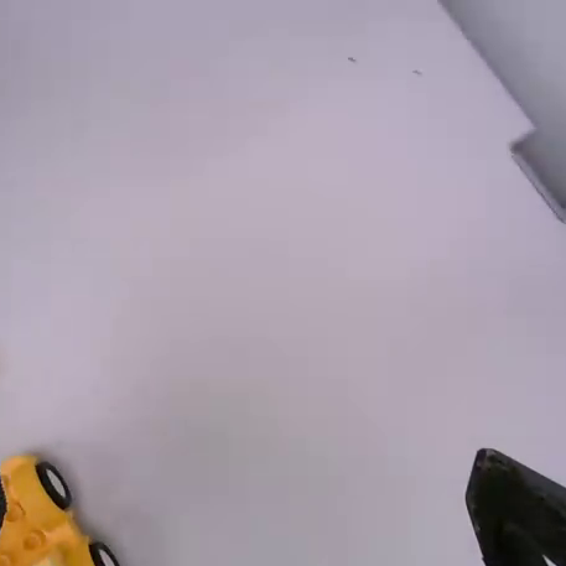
(1) how far left right up down to get on the wheeled yellow car at [31, 529]
Options: left 9.3 centimeters, up 12.0 centimeters | right 9.3 centimeters, down 12.0 centimeters | left 9.3 centimeters, down 12.0 centimeters | right 9.3 centimeters, up 12.0 centimeters
Solution: left 9.3 centimeters, down 12.0 centimeters
(2) How far should I advance the hand so its fingertips are level with the wheeled yellow car at [31, 529]?
Options: 17.4 centimeters | 35.7 centimeters | 8.5 centimeters
Solution: 8.5 centimeters
